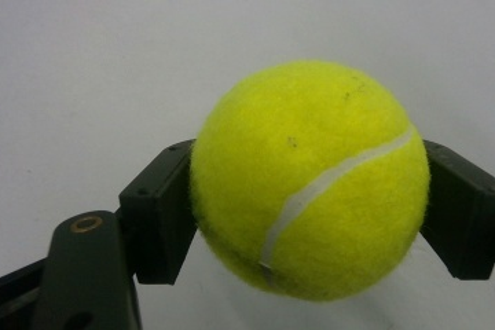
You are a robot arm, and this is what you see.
> What's the depth of the ball in this frame (mm)? Digits only.
64
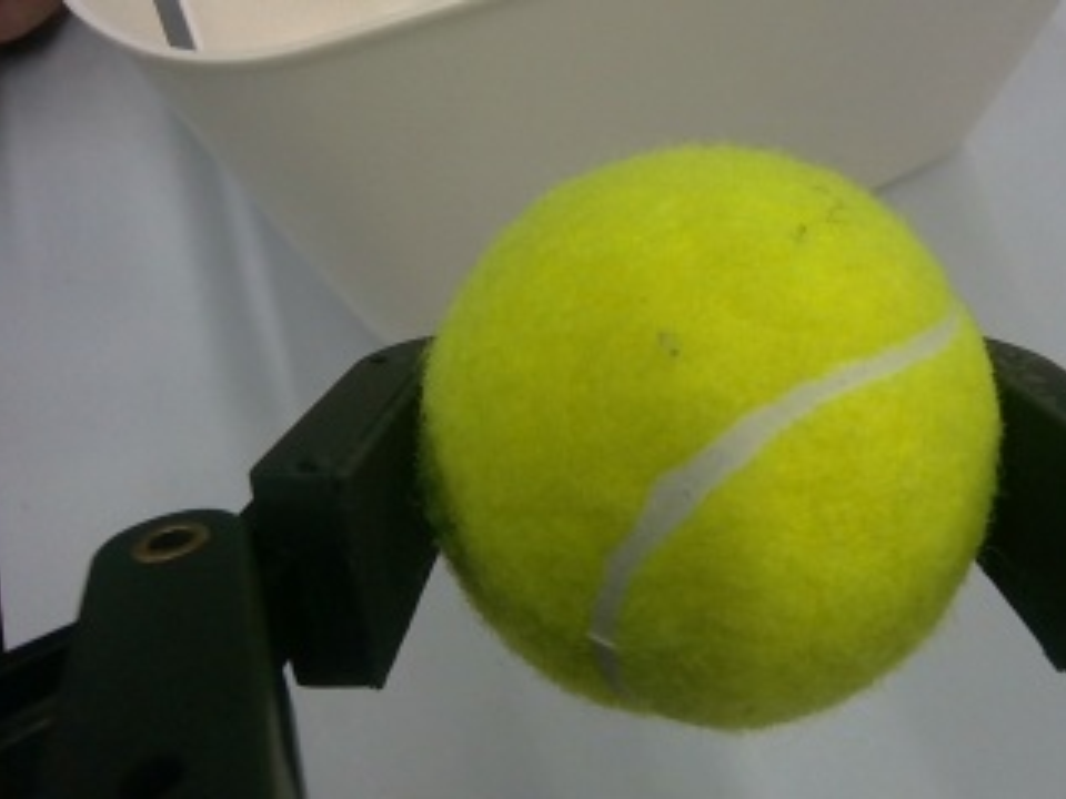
> What's the depth of the yellow tennis ball in this frame (mm)? Digits only.
64
